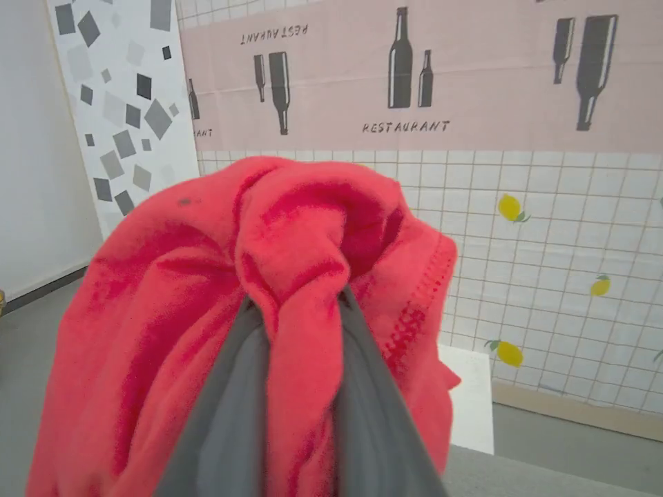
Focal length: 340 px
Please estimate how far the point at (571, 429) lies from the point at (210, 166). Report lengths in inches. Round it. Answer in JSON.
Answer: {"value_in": 43}
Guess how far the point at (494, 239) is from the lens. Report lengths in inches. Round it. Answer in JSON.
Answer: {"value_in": 30}
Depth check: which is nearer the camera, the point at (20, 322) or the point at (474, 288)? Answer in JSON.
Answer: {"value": "point at (474, 288)"}
